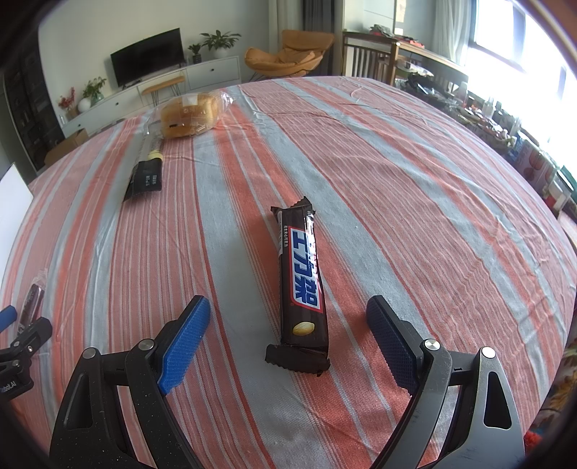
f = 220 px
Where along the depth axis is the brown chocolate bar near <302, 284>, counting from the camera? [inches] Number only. 4.0
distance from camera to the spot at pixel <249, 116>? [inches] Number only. 10.5
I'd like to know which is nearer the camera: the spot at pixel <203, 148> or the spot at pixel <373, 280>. spot at pixel <373, 280>
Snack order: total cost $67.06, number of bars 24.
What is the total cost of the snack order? The total cost of the snack order is $67.06.
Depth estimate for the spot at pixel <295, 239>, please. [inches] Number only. 4.7
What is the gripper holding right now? Nothing, it's empty
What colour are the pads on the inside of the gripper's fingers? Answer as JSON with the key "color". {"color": "blue"}
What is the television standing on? The television is standing on a long white cabinet.
